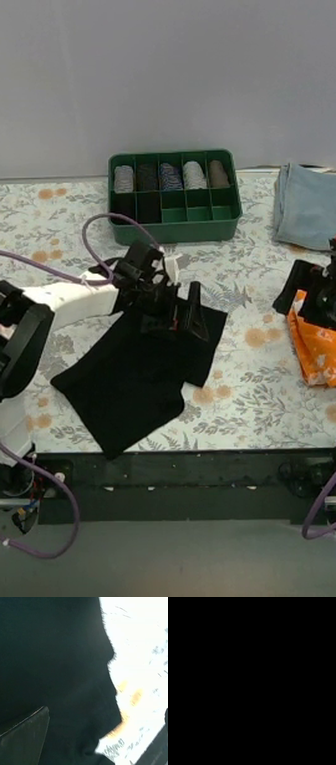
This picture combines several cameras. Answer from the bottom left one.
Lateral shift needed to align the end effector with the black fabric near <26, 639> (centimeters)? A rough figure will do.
left: 5

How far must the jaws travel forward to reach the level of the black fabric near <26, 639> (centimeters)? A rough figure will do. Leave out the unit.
3

